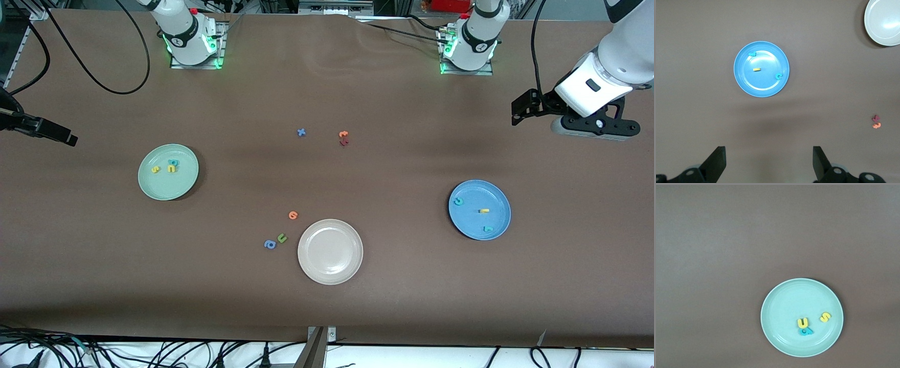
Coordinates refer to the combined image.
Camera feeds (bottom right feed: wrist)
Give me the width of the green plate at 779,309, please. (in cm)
My estimate is 19.9 cm.
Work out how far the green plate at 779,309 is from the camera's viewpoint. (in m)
0.560 m, roughly.
